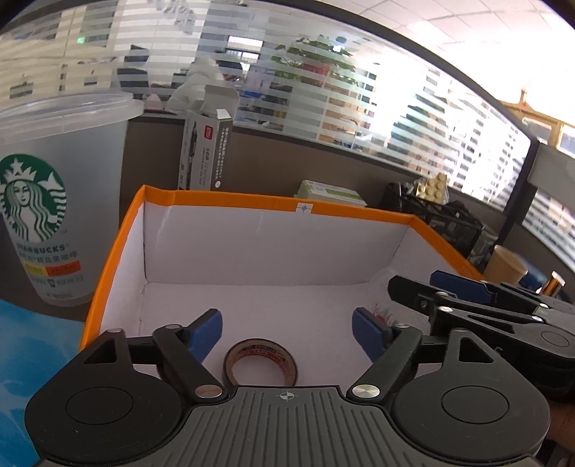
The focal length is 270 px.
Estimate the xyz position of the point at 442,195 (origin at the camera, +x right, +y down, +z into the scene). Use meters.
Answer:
(0.286, -0.097, 0.435)

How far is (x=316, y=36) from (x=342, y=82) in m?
0.082

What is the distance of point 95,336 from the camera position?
3.40 inches

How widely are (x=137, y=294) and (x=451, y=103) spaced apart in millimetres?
535

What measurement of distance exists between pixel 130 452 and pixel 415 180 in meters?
0.492

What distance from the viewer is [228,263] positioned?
0.825 feet

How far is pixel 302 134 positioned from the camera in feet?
1.230

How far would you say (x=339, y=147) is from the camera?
15.42 inches

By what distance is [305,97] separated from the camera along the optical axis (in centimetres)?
34.5

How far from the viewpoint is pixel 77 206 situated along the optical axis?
150mm

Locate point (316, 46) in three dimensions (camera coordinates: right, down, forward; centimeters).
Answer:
(4.0, -28.6, 30.2)

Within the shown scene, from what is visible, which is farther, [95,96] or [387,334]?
[95,96]

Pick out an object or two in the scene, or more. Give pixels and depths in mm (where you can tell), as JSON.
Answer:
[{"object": "blue folder", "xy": [21, 359]}, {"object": "tall pen carton", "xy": [205, 151], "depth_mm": 305}, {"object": "green-white box", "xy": [332, 194], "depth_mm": 387}]

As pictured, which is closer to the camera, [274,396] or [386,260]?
[274,396]

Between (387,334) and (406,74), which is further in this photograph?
(406,74)

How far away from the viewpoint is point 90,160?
0.462 feet

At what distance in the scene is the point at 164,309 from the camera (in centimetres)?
22.1

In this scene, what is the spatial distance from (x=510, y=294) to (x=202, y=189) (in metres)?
0.353
